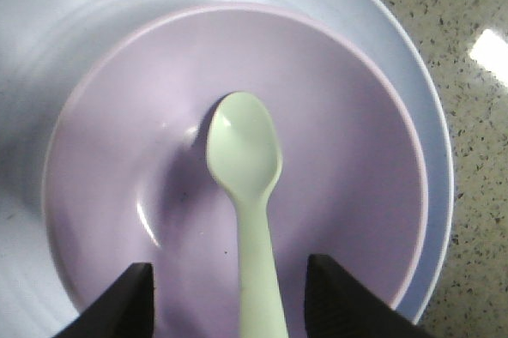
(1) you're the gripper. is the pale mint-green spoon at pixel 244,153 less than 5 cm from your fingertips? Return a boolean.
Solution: false
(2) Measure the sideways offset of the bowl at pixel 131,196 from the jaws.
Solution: left 1.5 in
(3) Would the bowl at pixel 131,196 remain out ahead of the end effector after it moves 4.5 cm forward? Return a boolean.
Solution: true
